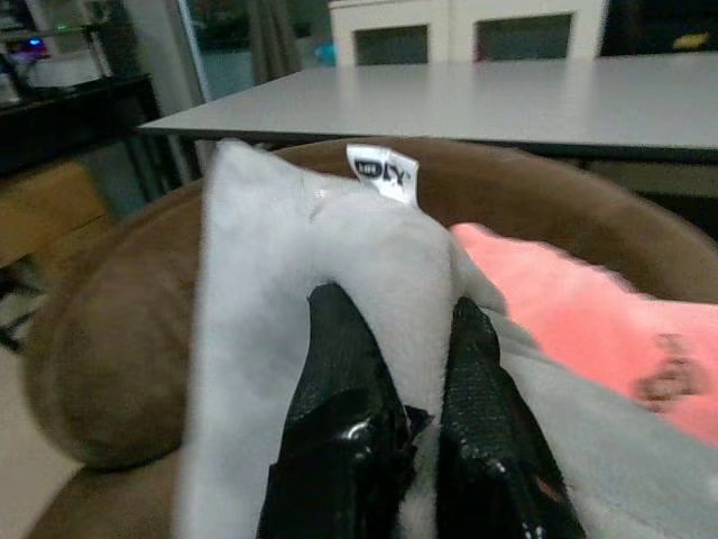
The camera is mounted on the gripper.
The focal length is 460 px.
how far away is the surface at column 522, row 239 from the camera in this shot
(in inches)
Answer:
20.1 inches
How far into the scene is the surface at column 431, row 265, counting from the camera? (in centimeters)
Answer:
7.2 centimeters
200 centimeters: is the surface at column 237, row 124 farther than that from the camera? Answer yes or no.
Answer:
no
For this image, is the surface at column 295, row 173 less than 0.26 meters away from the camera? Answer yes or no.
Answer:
yes
